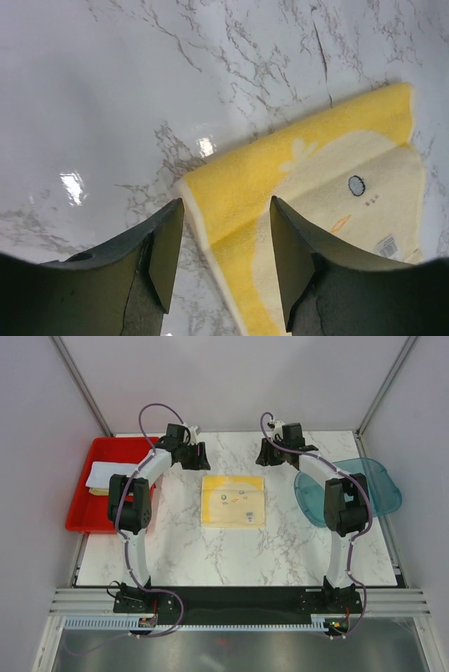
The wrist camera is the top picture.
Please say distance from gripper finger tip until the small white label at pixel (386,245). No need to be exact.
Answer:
26 centimeters
